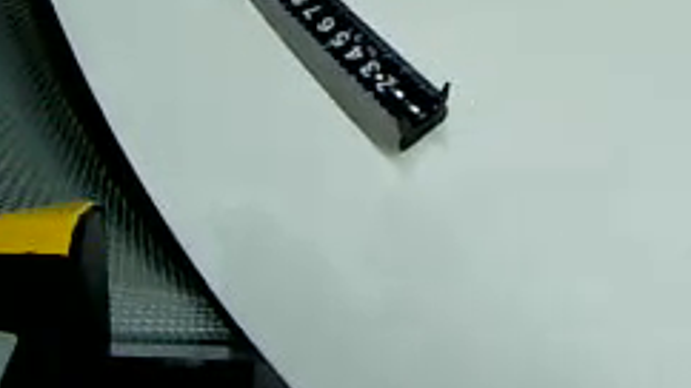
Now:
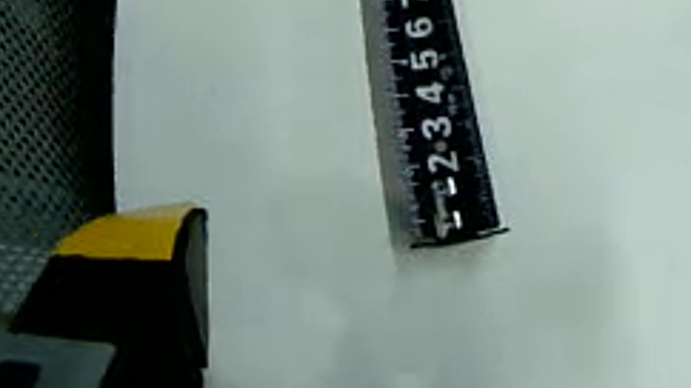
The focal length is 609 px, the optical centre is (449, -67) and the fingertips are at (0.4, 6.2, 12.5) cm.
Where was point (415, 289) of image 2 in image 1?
[412, 174]
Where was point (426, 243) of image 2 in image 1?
[409, 143]
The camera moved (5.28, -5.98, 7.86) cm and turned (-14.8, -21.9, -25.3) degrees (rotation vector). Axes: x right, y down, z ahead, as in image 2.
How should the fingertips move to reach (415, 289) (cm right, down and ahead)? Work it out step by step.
Match in image 1: (412, 174)
Lens distortion: too large to triangulate
Estimated depth: about 14.7 cm
Right of the camera: about -0.9 cm
Down from the camera: about 9.8 cm
From the fingertips = (right, down, depth) - fingertips = (-0.9, 9.8, 14.7) - (0.4, 6.2, 12.5) = (-1.3, 3.6, 2.2) cm
Between the fingers? no
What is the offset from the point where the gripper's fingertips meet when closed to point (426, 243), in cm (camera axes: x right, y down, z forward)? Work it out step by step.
Match in image 1: (409, 143)
Lens distortion: too large to triangulate
Estimated depth: about 14.5 cm
Right of the camera: about -0.6 cm
Down from the camera: about 8.2 cm
From the fingertips = (right, down, depth) - fingertips = (-0.6, 8.2, 14.5) - (0.4, 6.2, 12.5) = (-1.0, 2.0, 2.0) cm
Between the fingers? no
